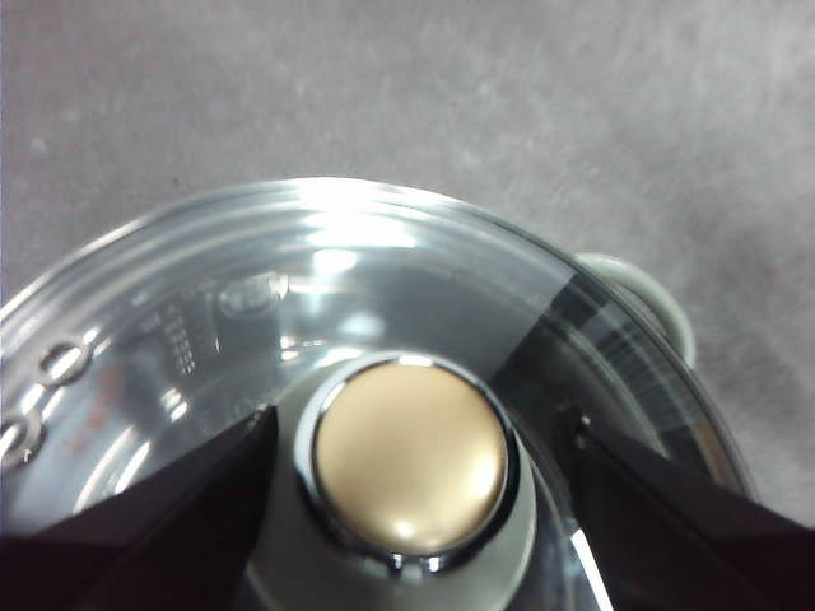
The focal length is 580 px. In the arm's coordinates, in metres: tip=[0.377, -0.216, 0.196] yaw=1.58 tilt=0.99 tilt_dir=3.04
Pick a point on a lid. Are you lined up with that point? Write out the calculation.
Lid: pixel (187, 321)
Where the gripper would land, going straight down: (417, 423)
Offset right in the image ≈ -0.070 m
Offset up in the image ≈ 0.054 m
Image right, in the arm's axes = (cos(yaw), sin(yaw)) = (cos(1.58), sin(1.58)) = (-0.009, 1.000)
Image up, in the arm's axes = (-sin(yaw), cos(yaw)) = (-1.000, -0.009)
Move = offset right · image right + offset up · image up = -0.070 · (-0.009, 1.000) + 0.054 · (-1.000, -0.009) = (-0.053, -0.070) m
Goal = tip + move = (0.377, -0.216) + (-0.053, -0.070) = (0.324, -0.286) m
Distance to move = √((-0.053)² + (-0.070)²) = 0.088 m
Lined up (within 0.02 m)? 0.088 ≥ 0.02, so no
